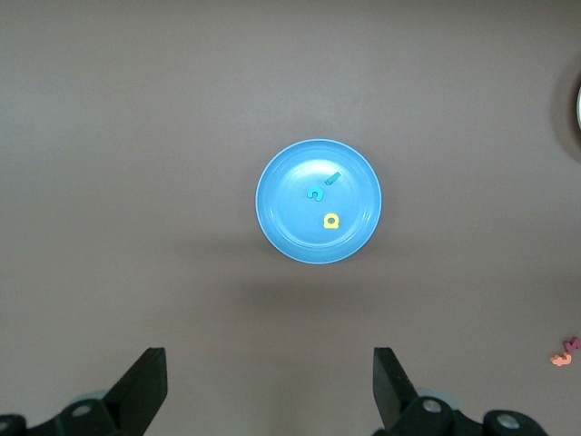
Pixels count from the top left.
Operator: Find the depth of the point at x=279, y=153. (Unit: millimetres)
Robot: 543 millimetres
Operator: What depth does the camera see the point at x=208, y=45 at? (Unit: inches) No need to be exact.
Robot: 22 inches
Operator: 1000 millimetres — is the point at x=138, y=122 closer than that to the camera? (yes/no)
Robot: yes
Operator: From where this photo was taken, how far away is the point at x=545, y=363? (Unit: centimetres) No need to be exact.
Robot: 60 centimetres
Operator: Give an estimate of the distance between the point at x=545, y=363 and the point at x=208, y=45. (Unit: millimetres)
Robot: 772 millimetres
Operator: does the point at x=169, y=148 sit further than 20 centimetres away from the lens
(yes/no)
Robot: yes
